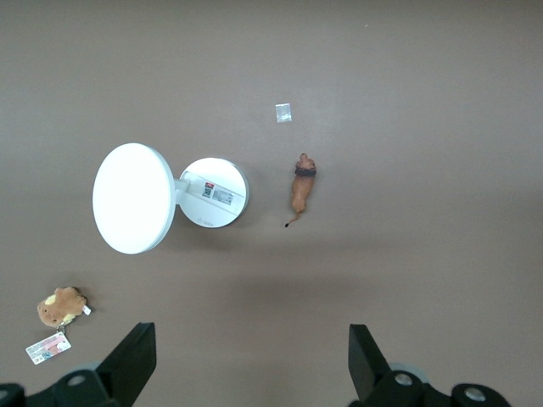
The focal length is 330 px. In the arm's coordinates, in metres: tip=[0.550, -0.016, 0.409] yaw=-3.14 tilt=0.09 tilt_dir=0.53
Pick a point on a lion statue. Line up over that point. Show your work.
Lion statue: at (301, 188)
Where the gripper would land: (287, 210)
Error right in the image: about 0.025 m
Error up in the image: about 0.043 m
Image right, in the arm's axes = (cos(yaw), sin(yaw)) = (cos(-3.14), sin(-3.14)) = (-1.000, -0.002)
Image up, in the arm's axes = (-sin(yaw), cos(yaw)) = (0.002, -1.000)
Move = error right * image right + error up * image up = 0.025 * (-1.000, -0.002) + 0.043 * (0.002, -1.000) = (-0.025, -0.043) m
Goal = tip + move = (0.550, -0.016) + (-0.025, -0.043) = (0.525, -0.059) m
Length of the move = sqrt((-0.025)^2 + (-0.043)^2) = 0.050 m
Already lined up (within 0.02 m)? 0.050 >= 0.02, so no
